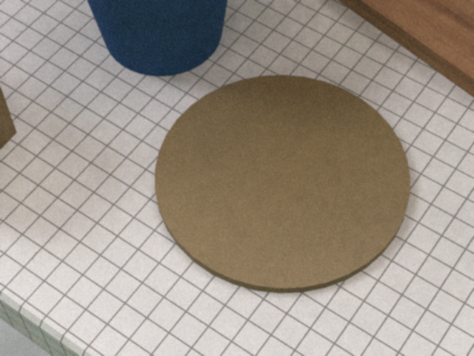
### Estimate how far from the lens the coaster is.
34.9 centimeters

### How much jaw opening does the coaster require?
9.6 centimeters

